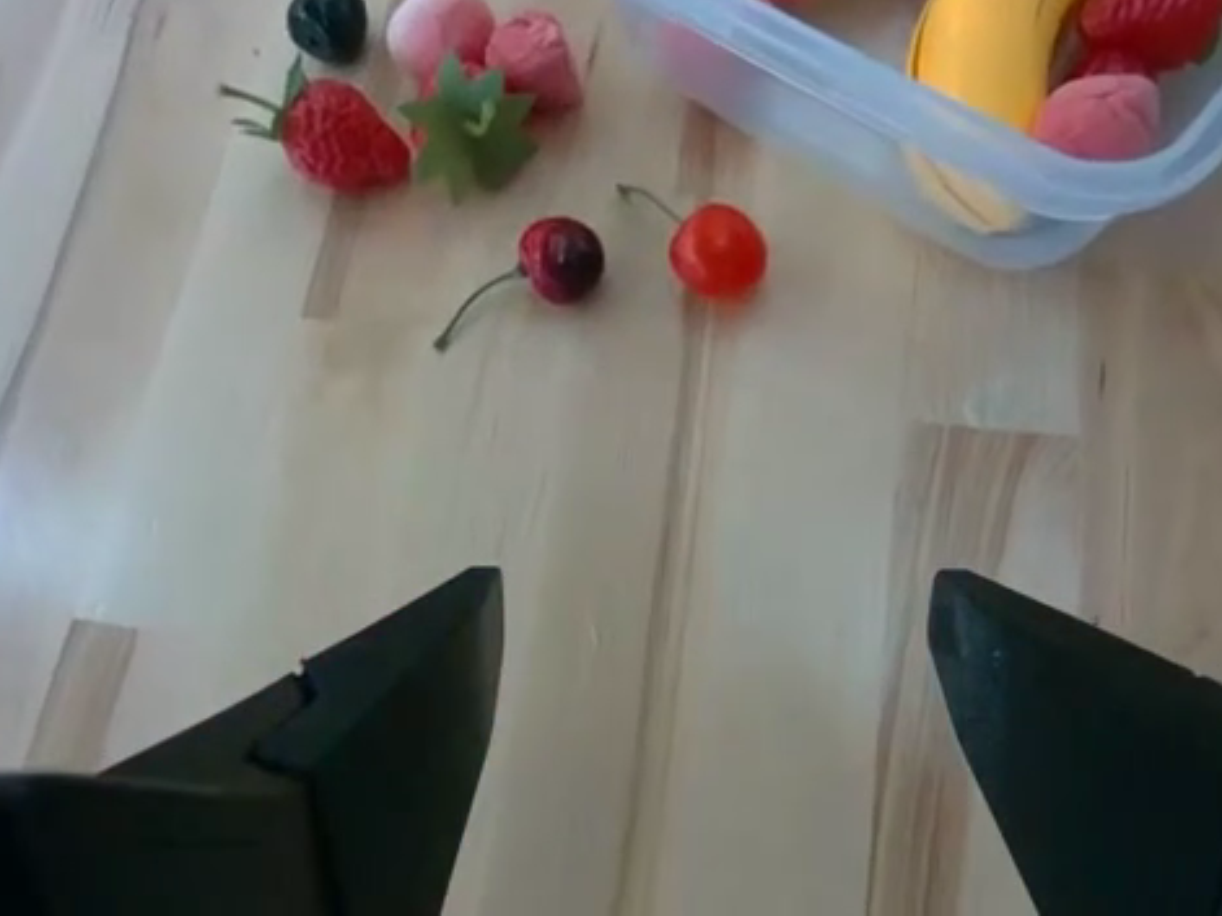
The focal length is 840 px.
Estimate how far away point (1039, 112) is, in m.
0.201
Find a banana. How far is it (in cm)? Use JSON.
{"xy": [984, 58], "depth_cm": 20.5}
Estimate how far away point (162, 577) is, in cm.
23.2
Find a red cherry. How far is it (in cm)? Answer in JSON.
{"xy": [564, 258], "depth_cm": 22.3}
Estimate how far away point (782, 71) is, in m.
0.185
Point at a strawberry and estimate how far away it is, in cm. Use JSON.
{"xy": [343, 146], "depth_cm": 24.5}
